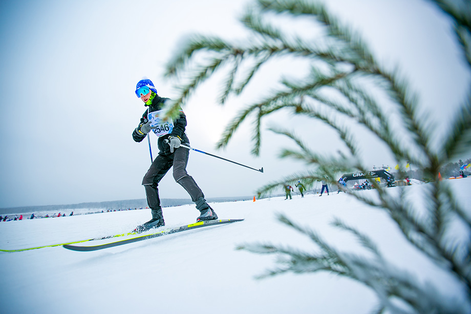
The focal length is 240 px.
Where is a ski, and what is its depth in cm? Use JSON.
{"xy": [152, 234], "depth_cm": 209.3}
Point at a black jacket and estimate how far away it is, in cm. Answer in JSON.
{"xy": [174, 131], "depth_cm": 246.7}
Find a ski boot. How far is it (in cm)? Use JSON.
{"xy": [152, 222], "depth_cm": 251.6}
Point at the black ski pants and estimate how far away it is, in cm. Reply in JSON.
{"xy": [177, 174], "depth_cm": 235.8}
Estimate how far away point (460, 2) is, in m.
0.64
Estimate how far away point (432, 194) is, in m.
0.70
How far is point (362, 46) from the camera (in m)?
0.72
